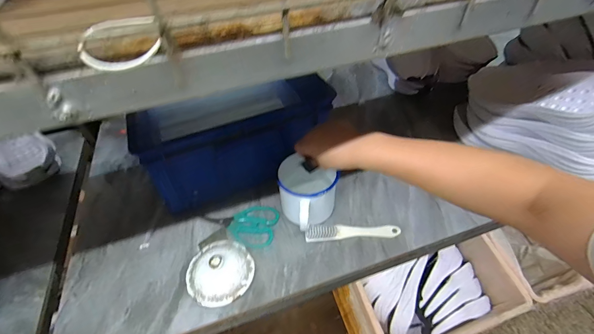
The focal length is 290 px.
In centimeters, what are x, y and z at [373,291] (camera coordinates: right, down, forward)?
(24.1, 39.1, 92.8)

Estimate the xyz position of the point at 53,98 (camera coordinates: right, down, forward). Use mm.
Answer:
(-131, -37, 158)

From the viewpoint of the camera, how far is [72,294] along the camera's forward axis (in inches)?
18.05

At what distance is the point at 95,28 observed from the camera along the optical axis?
16.4cm

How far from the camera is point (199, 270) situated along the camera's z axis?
1.479 ft

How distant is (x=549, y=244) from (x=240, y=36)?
331 mm

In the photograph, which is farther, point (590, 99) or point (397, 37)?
point (590, 99)

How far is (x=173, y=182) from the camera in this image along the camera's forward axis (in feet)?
1.720

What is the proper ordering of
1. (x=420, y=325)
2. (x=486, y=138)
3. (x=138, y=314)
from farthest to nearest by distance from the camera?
1. (x=420, y=325)
2. (x=486, y=138)
3. (x=138, y=314)

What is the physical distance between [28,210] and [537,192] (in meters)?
0.833

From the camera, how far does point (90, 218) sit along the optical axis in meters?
0.582

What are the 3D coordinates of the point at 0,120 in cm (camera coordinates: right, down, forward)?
(-16.2, -2.5, 16.1)

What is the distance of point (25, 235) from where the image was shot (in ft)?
1.817

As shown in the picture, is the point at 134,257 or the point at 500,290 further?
the point at 500,290

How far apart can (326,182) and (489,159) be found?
28.6cm

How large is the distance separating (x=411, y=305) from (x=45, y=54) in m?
1.037

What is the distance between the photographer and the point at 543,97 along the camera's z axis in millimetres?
558

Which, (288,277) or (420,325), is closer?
(288,277)

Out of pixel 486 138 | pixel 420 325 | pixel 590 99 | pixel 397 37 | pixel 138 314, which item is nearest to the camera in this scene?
pixel 397 37

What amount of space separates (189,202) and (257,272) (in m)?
0.187

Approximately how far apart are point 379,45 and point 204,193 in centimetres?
43.8

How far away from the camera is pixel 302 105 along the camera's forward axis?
539 millimetres

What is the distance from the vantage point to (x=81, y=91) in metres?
0.163
